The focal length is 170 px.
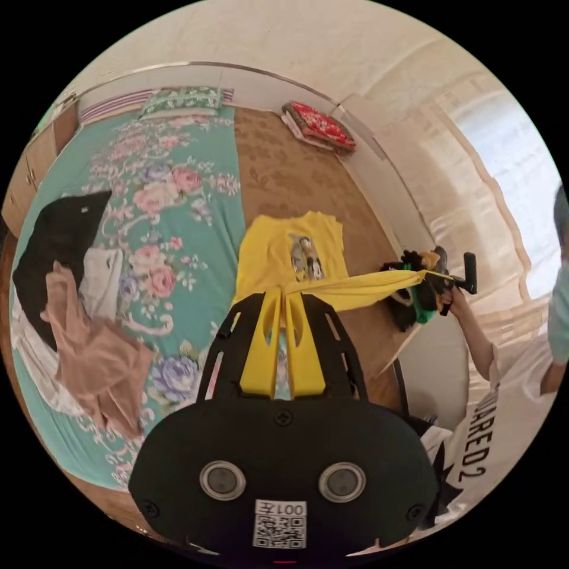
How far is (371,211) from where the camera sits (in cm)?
109.5

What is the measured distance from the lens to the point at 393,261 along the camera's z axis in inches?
39.97

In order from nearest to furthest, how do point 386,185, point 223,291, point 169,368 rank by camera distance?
point 169,368 < point 223,291 < point 386,185

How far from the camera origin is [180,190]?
49.1 cm

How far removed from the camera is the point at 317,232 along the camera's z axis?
741 mm

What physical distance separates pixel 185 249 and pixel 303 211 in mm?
548

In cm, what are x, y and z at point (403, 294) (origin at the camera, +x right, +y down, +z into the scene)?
(57.0, 2.9, 71.3)

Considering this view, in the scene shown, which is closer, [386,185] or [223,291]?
[223,291]

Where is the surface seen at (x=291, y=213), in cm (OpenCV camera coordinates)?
(1.5, -34.5, 71.2)

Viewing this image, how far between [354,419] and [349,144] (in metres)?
1.762

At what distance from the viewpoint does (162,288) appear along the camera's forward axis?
15.62 inches

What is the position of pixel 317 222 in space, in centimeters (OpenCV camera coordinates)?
(14.2, -32.0, 75.8)

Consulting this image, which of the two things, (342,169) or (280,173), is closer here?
(280,173)

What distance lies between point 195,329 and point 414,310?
94.2 cm

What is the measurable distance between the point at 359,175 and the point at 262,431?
5.654 feet

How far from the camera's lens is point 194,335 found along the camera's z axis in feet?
1.339

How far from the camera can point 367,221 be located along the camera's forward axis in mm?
1006

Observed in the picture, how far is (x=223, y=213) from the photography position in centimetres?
54.9

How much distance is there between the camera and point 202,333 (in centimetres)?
42.0

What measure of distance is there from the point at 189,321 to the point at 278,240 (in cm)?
42.4

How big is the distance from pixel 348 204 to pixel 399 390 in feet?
6.914

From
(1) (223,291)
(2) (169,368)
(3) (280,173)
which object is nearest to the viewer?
(2) (169,368)

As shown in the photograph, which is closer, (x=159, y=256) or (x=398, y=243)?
(x=159, y=256)
